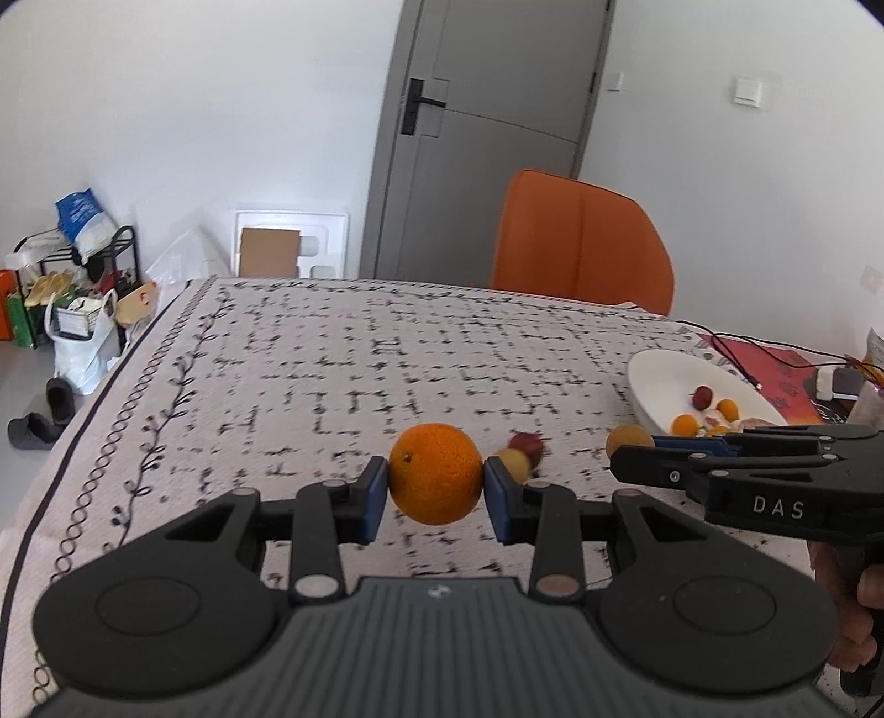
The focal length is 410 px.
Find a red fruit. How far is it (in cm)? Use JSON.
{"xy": [529, 444], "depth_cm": 25.4}
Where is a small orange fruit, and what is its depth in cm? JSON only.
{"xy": [434, 459], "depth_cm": 14.5}
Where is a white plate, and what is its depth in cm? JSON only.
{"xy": [664, 377], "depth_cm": 36.2}
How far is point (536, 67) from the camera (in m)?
1.331
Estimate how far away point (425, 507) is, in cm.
14.3
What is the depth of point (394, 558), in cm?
19.0
